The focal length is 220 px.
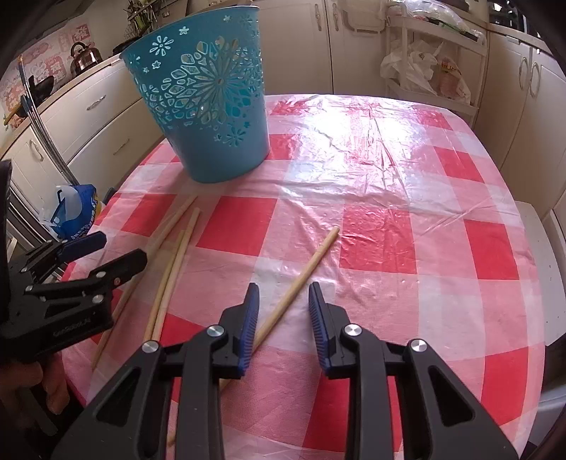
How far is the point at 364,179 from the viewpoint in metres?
0.179

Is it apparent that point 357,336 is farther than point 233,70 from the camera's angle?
No

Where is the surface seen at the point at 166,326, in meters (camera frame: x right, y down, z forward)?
(-0.082, 0.062, 0.126)

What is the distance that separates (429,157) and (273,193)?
6.84 inches

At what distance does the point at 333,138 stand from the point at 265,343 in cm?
21.6

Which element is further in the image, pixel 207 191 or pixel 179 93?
pixel 207 191

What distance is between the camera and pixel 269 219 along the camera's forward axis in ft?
0.555

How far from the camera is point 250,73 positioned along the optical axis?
0.137 meters

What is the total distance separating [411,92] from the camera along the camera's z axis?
53.2 cm

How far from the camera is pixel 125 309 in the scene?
135mm

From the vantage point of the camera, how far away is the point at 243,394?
97 millimetres

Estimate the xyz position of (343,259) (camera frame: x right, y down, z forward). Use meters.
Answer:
(0.039, 0.015, 0.140)

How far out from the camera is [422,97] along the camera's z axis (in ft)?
1.739

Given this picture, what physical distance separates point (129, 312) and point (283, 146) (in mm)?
223

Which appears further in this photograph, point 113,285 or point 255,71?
point 255,71

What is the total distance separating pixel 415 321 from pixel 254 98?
0.205 metres

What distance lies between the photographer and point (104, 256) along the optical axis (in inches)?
6.66
